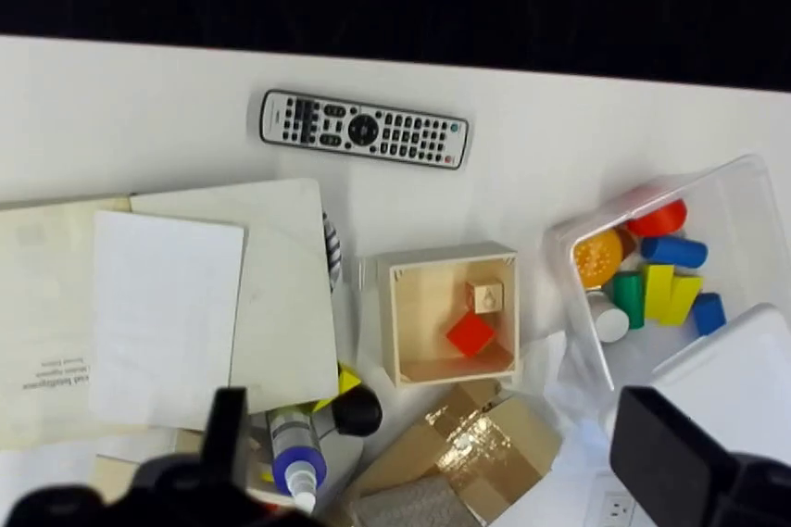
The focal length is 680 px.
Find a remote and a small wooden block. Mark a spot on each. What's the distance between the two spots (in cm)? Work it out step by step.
Remote: at (306, 121), depth ≈ 66.0 cm
Small wooden block: at (659, 271), depth ≈ 73.7 cm
Difference in the image plane ≈ 40.8 cm
Depth difference = 73.7 - 66.0 = 7.7 cm
Straight-line distance = sqrt(difference in the image plane^2 + depth difference^2) = sqrt(40.8^2 + 7.7^2) = 41.5 cm
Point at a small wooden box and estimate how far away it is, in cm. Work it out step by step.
Position in the image: (425, 276)
Edges: (381, 319), (518, 307)
Size in pixels = sqrt((518 - 381)^2 + (319 - 307)^2) = 138 px
Physical size ≈ 14.2 cm
Depth = focal length * physical size / size in pixels = 680 * 14.2 / 138 = 70.0 cm
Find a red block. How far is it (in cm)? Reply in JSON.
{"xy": [470, 334], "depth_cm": 72.7}
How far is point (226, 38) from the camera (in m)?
1.345
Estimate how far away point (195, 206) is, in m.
0.635
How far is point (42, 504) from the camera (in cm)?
10.5
